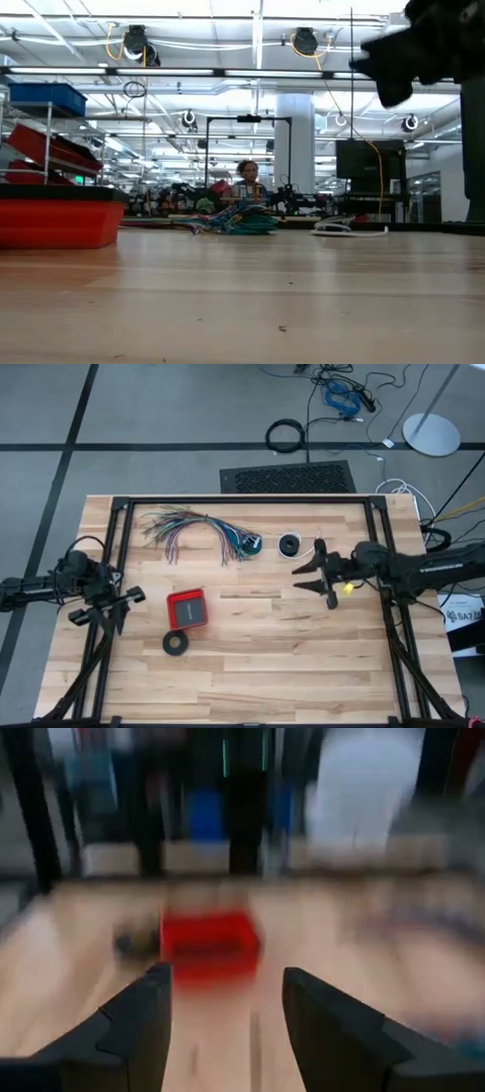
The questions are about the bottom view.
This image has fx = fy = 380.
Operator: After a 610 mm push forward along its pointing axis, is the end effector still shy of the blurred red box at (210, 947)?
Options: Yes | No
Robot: No
